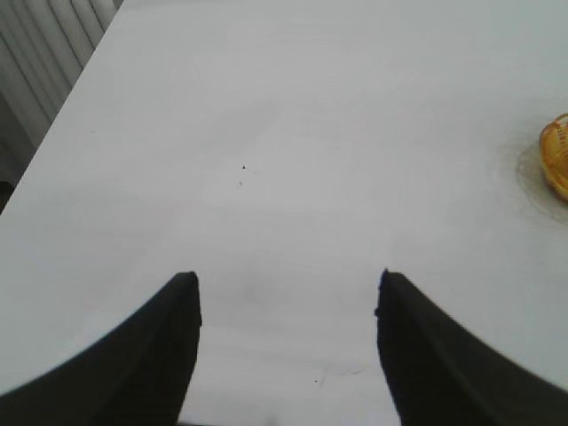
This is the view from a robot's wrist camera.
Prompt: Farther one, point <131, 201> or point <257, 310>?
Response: point <131, 201>

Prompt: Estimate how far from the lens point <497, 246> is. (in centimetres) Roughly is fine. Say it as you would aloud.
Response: thirty-nine centimetres

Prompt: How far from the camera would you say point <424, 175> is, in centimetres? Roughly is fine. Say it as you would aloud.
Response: forty-four centimetres

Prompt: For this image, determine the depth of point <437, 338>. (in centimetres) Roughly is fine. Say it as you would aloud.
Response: nine centimetres

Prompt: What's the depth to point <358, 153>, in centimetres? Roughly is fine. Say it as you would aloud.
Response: forty-six centimetres

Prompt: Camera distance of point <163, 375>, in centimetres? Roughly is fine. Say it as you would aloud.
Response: nine centimetres

